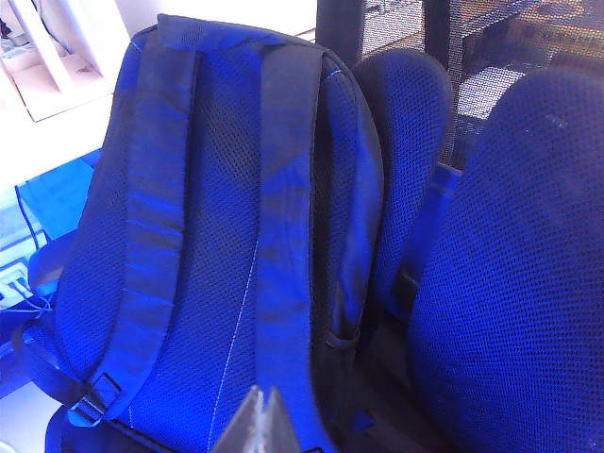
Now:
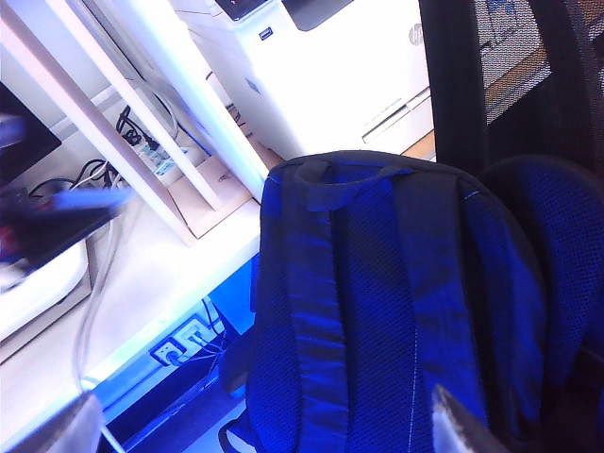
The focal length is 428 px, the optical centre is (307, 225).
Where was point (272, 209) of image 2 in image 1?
[128, 80]
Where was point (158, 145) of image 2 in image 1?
[10, 31]
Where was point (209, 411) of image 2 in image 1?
[20, 370]
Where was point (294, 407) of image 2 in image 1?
[112, 303]
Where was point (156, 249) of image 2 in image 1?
out of view
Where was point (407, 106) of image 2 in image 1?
hidden
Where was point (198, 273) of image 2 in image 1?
[26, 154]
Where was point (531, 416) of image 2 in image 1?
[352, 315]
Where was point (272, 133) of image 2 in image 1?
hidden
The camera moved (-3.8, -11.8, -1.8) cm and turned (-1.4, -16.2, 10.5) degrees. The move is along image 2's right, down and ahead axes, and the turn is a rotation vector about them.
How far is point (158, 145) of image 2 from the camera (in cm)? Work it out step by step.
Same point in image 1: (10, 31)
Lens distortion: small
With the camera's turn undone = (10, 31) rotated by (1.4, 16.2, -10.5) degrees = (135, 87)
Shift in y = 87 − 145 = -58 px
Pixels from centre = 87 − 225 = -138 px
Depth = (focal length × move down − pixels from centre × move ahead) / shift = (428 × (-11.8) − (-138) × (-1.8)) / (-58) = (-5050.4 − 248.4) / (-58) = -5298.8 / (-58) = 91.4 cm
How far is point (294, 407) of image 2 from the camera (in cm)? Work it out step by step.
Same point in image 1: (112, 303)
Lens distortion: small
With the camera's turn undone = (112, 303) rotated by (1.4, 16.2, -10.5) degrees = (259, 308)
Shift in y = 308 − 407 = -99 px
Pixels from centre = 308 − 225 = 83 px
Depth = (focal length × move down − pixels from centre × move ahead) / shift = (428 × (-11.8) − 83 × (-1.8)) / (-99) = (-5050.4 − (-149.4)) / (-99) = -4901 / (-99) = 49.5 cm
